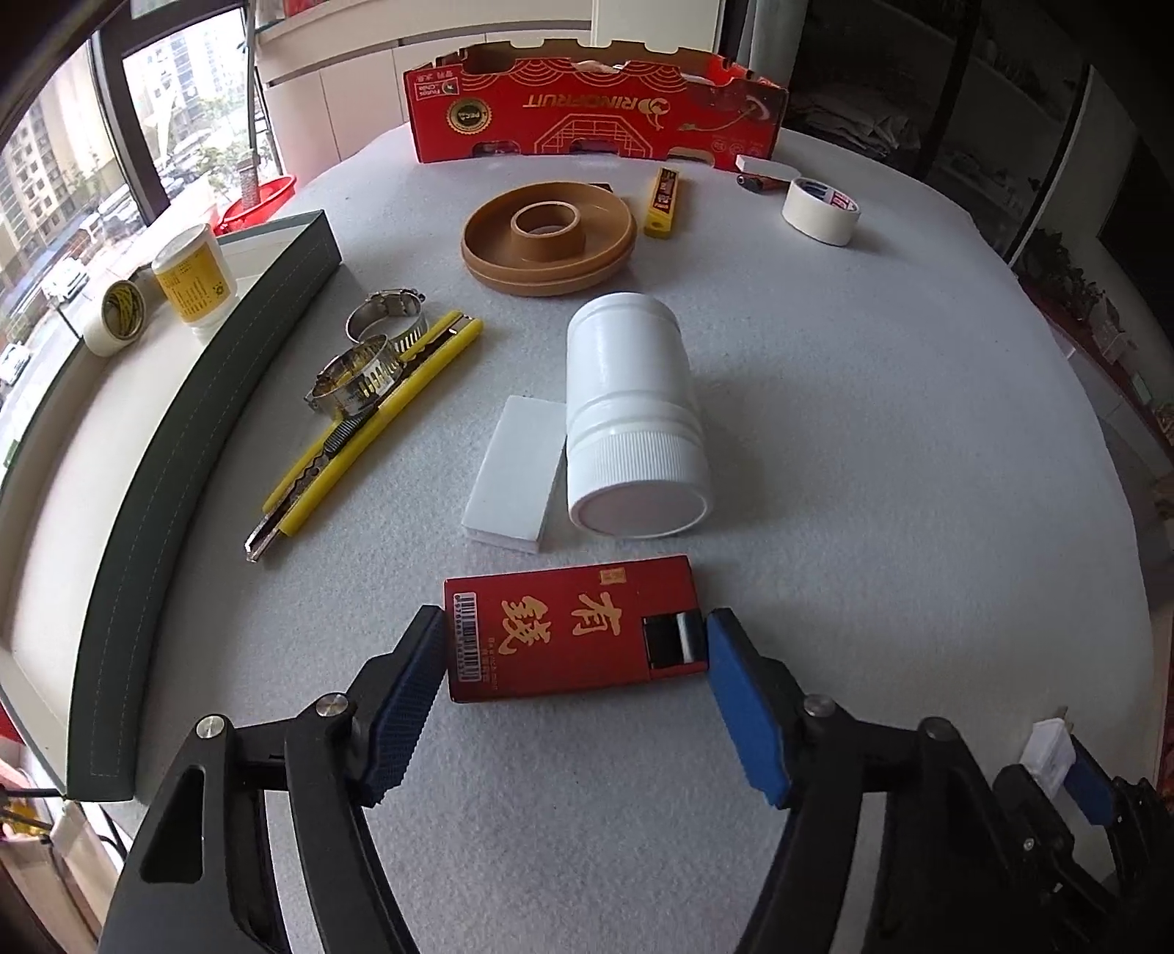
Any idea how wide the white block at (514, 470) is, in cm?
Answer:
2.4 centimeters.
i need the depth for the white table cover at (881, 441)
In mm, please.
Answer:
156 millimeters.
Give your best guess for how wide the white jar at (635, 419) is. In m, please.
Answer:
0.037 meters.
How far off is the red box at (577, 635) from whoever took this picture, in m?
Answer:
0.111 meters.
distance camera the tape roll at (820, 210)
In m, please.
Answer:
0.213 meters.
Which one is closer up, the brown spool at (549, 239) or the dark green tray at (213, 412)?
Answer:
The dark green tray.
